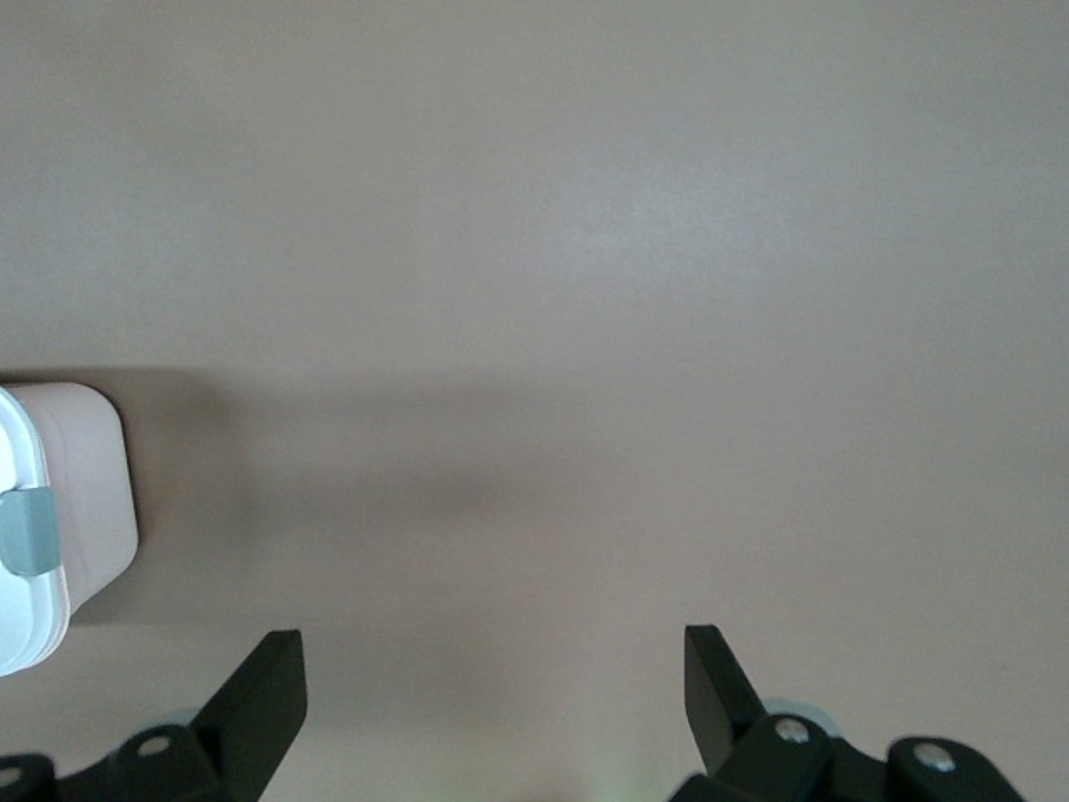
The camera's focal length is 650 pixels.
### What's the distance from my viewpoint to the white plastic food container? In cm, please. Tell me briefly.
It's about 51.8cm away.

